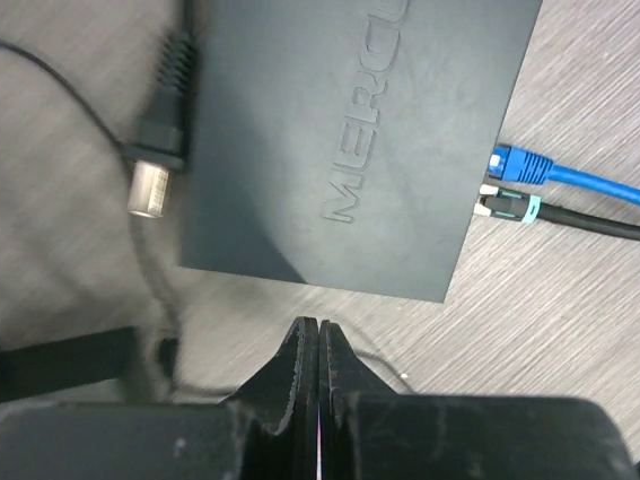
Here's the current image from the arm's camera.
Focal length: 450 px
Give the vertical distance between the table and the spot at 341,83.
1.0 inches
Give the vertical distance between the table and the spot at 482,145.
1.0 inches
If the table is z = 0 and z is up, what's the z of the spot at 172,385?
0.0 inches
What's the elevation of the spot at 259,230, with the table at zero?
1.0 inches
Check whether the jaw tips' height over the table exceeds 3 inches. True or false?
False
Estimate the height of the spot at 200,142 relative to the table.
1.0 inches
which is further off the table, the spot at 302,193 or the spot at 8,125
The spot at 302,193
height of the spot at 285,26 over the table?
1.0 inches
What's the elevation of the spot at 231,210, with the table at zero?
1.0 inches
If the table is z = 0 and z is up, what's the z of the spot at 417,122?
1.0 inches
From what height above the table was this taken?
6.5 inches
